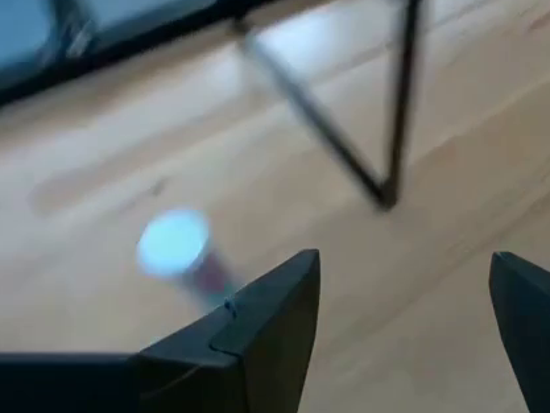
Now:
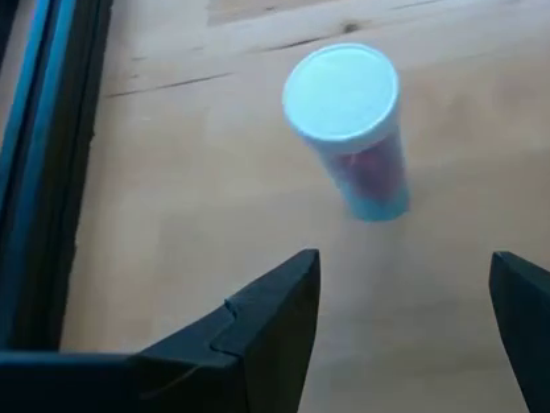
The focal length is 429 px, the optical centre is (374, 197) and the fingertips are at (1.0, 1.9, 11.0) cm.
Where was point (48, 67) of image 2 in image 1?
out of view
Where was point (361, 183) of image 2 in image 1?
[206, 282]
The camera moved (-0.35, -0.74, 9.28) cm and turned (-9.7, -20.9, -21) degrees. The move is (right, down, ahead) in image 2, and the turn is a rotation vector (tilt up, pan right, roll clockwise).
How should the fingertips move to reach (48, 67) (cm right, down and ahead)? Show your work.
In image 1: out of view, so can't triangulate
Estimated depth ~ 16.7 cm
Right of the camera ~ -12.9 cm
Down from the camera ~ -5.1 cm
From the fingertips = (right, down, depth) - fingertips = (-12.9, -5.1, 16.7) - (1.0, 1.9, 11.0) = (-13.9, -7.0, 5.7) cm
If I closed now, would that point be between the fingertips? no
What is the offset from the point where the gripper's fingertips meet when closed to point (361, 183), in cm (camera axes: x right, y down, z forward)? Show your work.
In image 1: (206, 282)
Lens distortion: small, but the point shifts too little to triangulate reliably
Estimated depth ~ 11.1 cm
Right of the camera = (x - centre x) * depth / focal length = (361 - 374) * 11.1 / 429 = -0.3 cm
Down from the camera = (y - centre y) * depth / focal length = (183 - 197) * 11.1 / 429 = -0.4 cm
From the fingertips = (right, down, depth) - fingertips = (-0.3, -0.4, 11.1) - (1.0, 1.9, 11.0) = (-1.3, -2.3, 0.1) cm
If I closed now, would that point be between the fingertips? no
